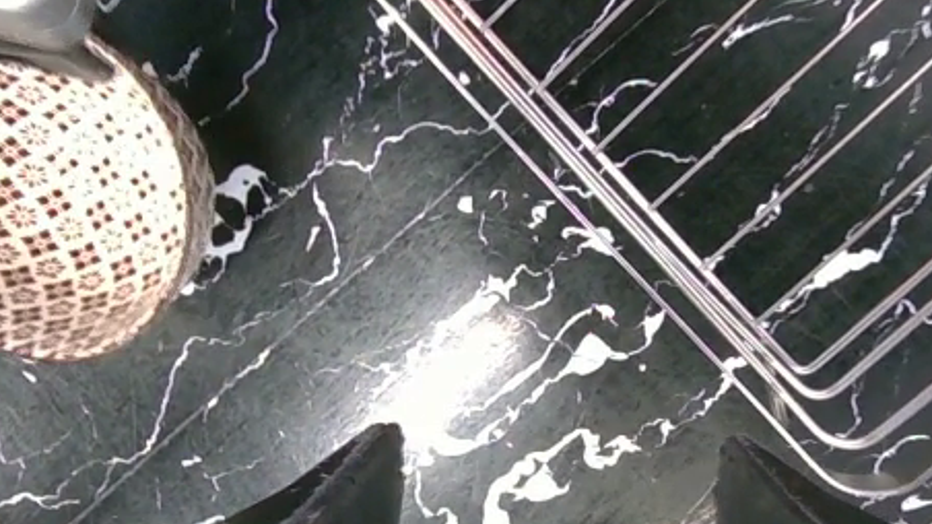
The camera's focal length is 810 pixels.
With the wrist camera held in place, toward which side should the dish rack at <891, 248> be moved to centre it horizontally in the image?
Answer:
Left
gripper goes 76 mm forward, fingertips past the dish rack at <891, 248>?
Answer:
No
